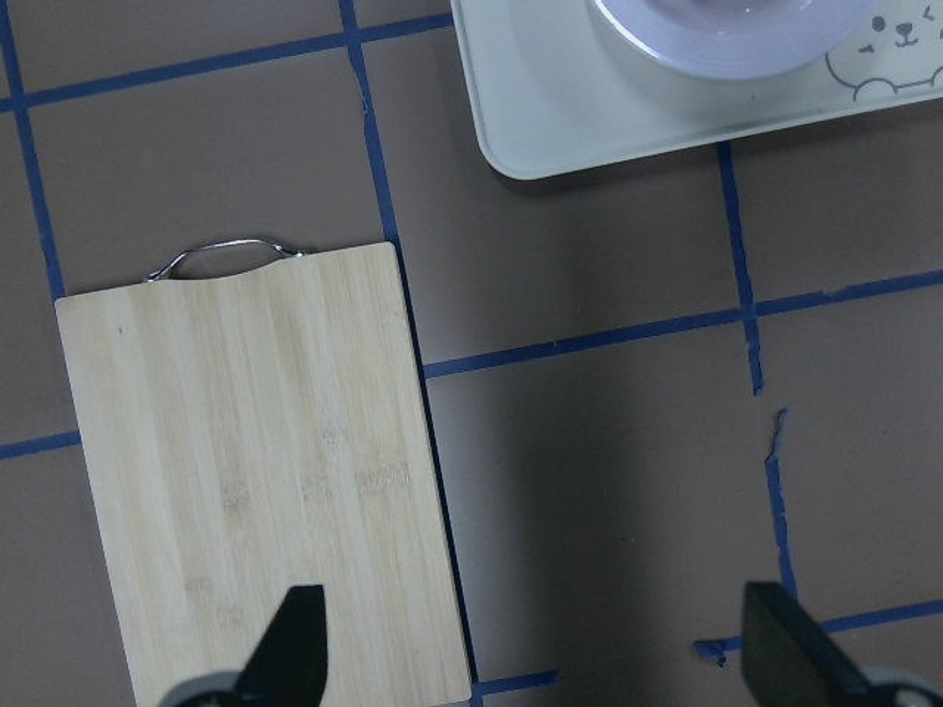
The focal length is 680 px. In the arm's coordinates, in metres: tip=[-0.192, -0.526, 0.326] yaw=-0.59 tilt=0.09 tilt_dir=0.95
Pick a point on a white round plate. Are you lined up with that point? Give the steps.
White round plate: at (702, 37)
Spot straight below the gripper: (495, 427)
Error right in the image ≈ 0.146 m
Error up in the image ≈ 0.269 m
Image right, in the arm's axes = (cos(yaw), sin(yaw)) = (cos(-0.59), sin(-0.59)) = (0.831, -0.556)
Image up, in the arm's axes = (-sin(yaw), cos(yaw)) = (0.556, 0.831)
Move = error right × image right + error up × image up = 0.146 × (0.831, -0.556) + 0.269 × (0.556, 0.831) = (0.271, 0.142) m
Target = tip + move = (-0.192, -0.526) + (0.271, 0.142) = (0.079, -0.384) m
Length of the move = √(0.271² + 0.142²) = 0.306 m
Lined up (within 0.02 m)? 0.306 ≥ 0.02, so no
